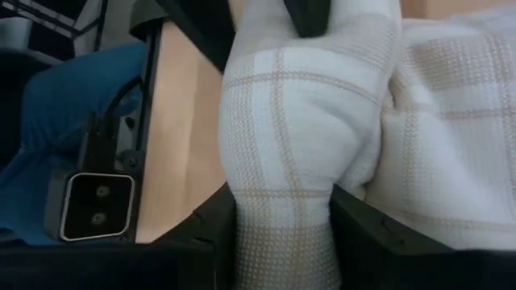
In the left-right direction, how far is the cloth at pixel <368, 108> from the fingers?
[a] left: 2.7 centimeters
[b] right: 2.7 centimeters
b
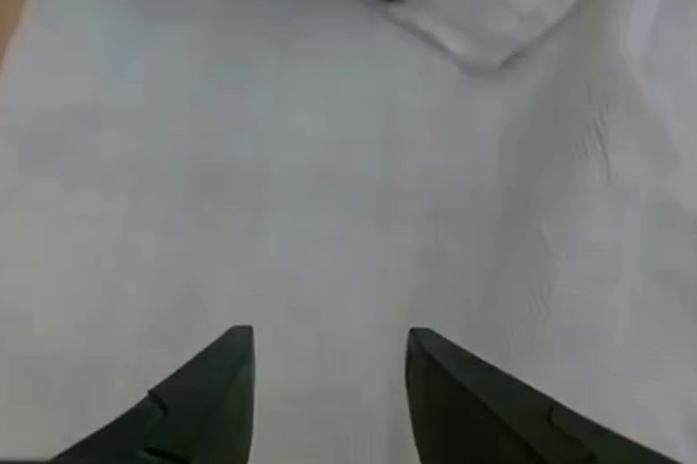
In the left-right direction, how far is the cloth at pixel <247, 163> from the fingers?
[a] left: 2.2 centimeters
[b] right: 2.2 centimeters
a
